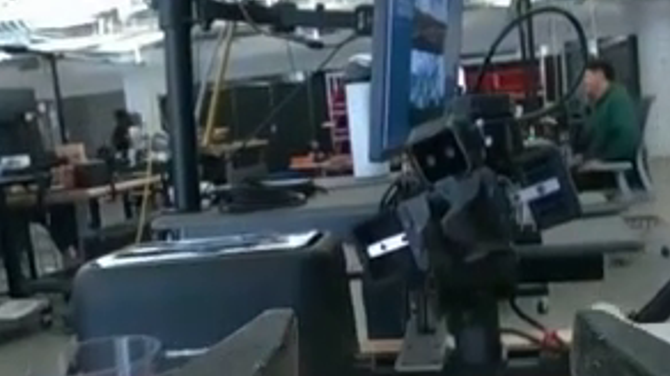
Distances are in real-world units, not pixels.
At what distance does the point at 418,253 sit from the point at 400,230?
0.040 meters

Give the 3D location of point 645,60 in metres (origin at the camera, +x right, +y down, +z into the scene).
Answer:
(2.059, -0.841, 4.845)

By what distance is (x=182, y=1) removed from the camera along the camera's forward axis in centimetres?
125.8

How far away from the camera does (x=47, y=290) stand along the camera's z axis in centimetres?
485.6

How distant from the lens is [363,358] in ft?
2.270

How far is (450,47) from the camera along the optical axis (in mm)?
1452

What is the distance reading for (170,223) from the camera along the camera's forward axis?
1242 mm

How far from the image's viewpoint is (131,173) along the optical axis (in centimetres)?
509.4

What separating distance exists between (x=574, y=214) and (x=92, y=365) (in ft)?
1.229

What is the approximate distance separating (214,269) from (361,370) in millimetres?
173

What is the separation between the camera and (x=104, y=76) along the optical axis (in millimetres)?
5215

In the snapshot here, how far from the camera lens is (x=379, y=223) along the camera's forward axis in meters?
0.631

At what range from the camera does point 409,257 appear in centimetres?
62.4

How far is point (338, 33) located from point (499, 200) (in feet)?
3.392

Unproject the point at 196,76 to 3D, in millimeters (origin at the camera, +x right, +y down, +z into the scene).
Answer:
(-244, -196, 1337)

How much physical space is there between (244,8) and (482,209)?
862 millimetres

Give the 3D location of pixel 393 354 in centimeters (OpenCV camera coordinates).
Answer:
(6.6, 18.5, 82.2)
